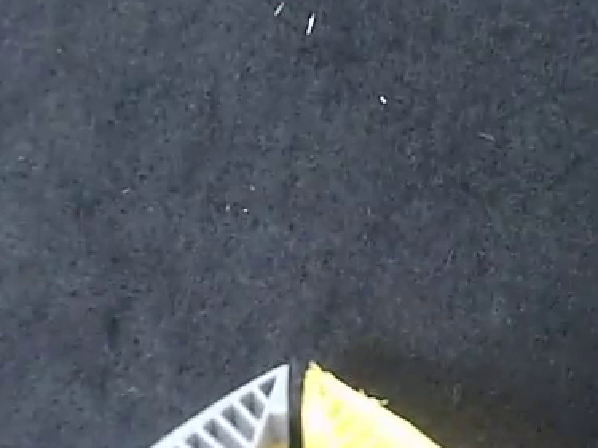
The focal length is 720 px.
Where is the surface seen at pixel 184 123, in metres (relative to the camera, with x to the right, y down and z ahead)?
(-0.025, -0.022, 0.160)

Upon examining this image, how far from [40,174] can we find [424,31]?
0.292 feet

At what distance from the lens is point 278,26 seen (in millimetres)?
166

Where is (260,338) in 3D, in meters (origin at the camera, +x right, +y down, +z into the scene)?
(-0.008, 0.023, 0.147)

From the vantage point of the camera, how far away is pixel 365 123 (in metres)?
0.16

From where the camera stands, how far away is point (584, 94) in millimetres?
160

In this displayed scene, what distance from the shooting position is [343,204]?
154 millimetres

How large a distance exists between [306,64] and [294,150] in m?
0.02

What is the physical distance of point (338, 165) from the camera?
157 millimetres

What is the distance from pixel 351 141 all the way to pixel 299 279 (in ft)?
0.11

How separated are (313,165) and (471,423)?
0.06 m

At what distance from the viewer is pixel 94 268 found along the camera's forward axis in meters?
0.15

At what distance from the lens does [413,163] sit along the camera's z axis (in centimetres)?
15.6

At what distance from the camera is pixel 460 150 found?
157 millimetres

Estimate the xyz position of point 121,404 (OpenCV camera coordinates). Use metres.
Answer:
(-0.035, 0.036, 0.145)

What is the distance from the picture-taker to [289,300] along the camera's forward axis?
14.9cm
